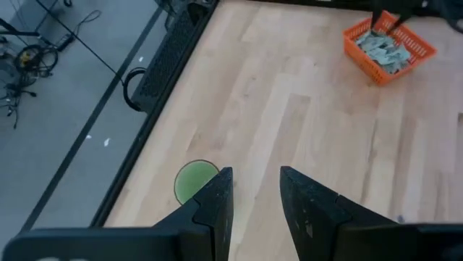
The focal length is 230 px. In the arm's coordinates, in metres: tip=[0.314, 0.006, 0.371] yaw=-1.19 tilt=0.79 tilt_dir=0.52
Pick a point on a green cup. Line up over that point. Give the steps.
Green cup: pixel (192, 180)
Spot straight below the gripper: (267, 223)
Error right in the picture ≈ -0.133 m
Error up in the picture ≈ 0.072 m
Picture right, in the arm's axes = (cos(yaw), sin(yaw)) = (cos(-1.19), sin(-1.19)) = (0.372, -0.928)
Picture up, in the arm's axes = (-sin(yaw), cos(yaw)) = (0.928, 0.372)
Move = error right * picture right + error up * picture up = -0.133 * (0.372, -0.928) + 0.072 * (0.928, 0.372) = (0.017, 0.150) m
Target = tip + move = (0.314, 0.006) + (0.017, 0.150) = (0.331, 0.156) m
Length of the move = sqrt(0.017^2 + 0.150^2) = 0.151 m
Lined up before the move (within 0.02 m)? 0.151 >= 0.02, so no
